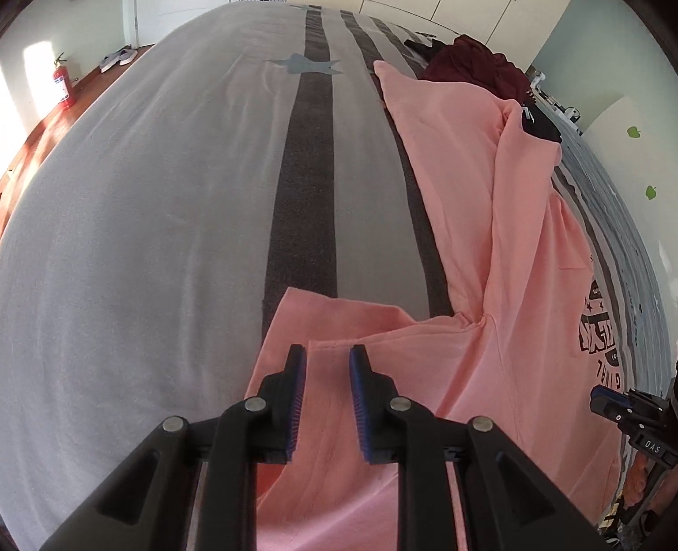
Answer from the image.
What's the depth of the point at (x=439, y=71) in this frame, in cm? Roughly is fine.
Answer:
38 centimeters from the camera.
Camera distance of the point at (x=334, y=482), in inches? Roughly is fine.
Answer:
Close to 4 inches.
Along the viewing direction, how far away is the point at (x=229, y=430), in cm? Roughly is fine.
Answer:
Close to 6 centimeters.
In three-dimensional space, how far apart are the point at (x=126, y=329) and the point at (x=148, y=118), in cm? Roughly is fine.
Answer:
The distance is about 22 centimeters.
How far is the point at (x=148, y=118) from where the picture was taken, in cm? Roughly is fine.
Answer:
It's 19 centimeters away.
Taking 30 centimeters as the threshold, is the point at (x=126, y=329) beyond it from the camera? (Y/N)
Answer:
N
